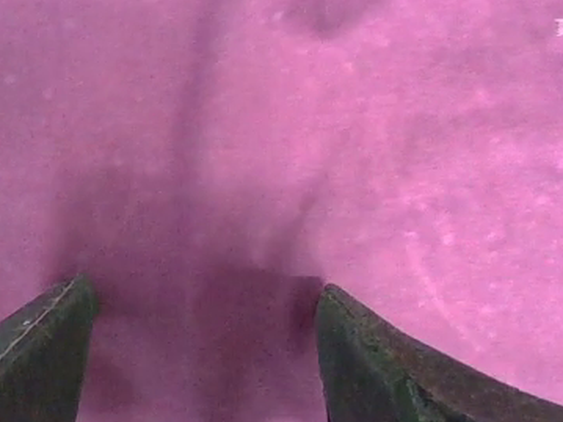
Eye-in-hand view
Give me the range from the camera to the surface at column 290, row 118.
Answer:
Depth: 142 millimetres.
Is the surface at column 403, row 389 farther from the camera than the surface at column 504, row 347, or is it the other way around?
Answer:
The more distant is the surface at column 504, row 347.
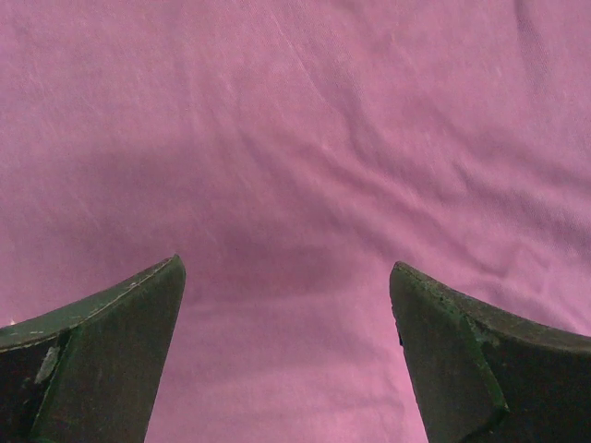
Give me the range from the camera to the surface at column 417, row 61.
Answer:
Depth: 179 millimetres.
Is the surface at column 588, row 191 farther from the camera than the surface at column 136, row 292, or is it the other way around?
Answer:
The more distant is the surface at column 588, row 191.
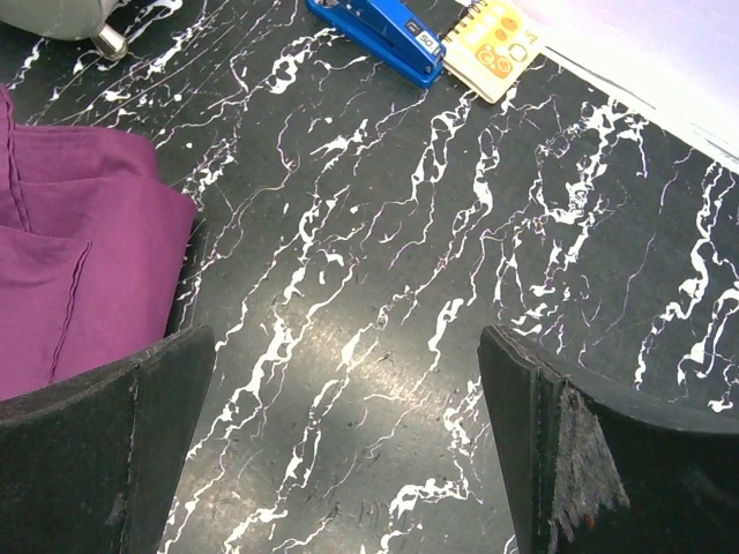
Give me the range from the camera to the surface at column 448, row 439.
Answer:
Depth: 368 millimetres.
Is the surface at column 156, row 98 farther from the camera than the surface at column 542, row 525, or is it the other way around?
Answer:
The more distant is the surface at column 156, row 98.
